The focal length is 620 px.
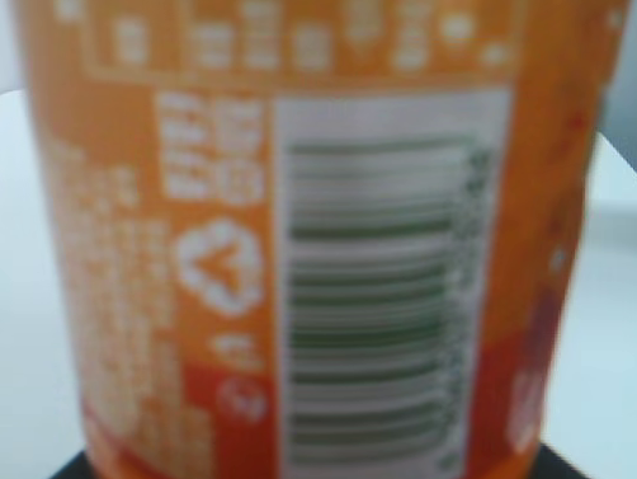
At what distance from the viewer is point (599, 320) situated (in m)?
0.276

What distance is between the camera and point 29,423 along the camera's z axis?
0.723ft

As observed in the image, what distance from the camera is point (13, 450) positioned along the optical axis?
0.209m

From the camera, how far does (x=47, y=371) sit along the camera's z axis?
0.799 feet

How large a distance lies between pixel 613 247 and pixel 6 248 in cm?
31.6

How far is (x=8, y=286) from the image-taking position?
0.291 meters

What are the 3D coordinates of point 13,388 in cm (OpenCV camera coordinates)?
(-11.5, 5.6, 23.4)

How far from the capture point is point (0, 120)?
470 millimetres

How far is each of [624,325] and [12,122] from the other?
431mm

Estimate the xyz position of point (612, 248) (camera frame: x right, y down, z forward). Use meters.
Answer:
(0.154, 0.005, 0.334)

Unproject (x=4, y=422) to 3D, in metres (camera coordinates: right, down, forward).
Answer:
(-0.111, 0.065, 0.219)

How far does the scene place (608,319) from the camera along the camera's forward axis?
0.907 feet

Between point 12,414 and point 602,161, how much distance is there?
397 mm

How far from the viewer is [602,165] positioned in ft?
1.433

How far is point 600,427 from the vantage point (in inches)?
8.62
